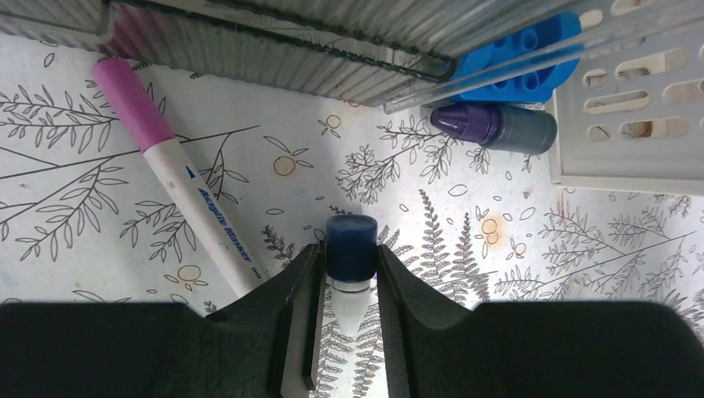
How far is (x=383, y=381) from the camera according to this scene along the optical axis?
0.171m

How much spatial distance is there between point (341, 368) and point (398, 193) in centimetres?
8.4

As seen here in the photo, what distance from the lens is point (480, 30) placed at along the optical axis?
75 mm

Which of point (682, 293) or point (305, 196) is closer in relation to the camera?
point (305, 196)

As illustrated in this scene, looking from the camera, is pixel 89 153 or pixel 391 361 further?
pixel 89 153

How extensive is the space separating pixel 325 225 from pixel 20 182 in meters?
0.107

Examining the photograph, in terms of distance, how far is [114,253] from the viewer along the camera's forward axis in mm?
129

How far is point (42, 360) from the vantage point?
0.031 metres

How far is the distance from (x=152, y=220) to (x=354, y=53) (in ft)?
0.316

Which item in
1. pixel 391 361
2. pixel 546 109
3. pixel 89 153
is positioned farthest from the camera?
pixel 546 109

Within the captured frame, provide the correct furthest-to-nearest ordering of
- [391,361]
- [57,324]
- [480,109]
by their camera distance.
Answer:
[480,109] → [391,361] → [57,324]

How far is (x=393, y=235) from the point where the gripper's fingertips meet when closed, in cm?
2.5

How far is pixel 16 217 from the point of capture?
0.119m

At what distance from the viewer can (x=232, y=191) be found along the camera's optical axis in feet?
0.459

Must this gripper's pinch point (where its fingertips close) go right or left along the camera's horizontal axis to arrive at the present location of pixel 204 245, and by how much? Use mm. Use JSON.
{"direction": "left", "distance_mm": 53}

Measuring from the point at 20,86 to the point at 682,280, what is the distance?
0.358m

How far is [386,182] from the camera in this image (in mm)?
160

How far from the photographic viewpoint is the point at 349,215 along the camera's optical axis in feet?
0.489

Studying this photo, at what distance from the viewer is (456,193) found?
17.2 centimetres

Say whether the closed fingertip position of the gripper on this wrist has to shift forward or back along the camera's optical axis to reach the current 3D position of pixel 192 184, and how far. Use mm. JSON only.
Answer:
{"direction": "back", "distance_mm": 23}

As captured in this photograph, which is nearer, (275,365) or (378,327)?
(275,365)

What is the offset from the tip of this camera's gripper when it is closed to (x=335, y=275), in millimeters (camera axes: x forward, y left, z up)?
(-8, 5, -10)

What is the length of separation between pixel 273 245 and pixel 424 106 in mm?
90

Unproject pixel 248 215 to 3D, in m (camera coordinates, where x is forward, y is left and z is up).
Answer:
(0.143, 0.042, -0.005)

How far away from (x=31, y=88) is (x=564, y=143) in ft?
0.726

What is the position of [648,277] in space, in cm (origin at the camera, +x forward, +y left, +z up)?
(22.2, -18.6, -4.7)

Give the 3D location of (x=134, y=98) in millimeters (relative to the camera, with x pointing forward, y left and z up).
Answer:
(120, 74, 36)
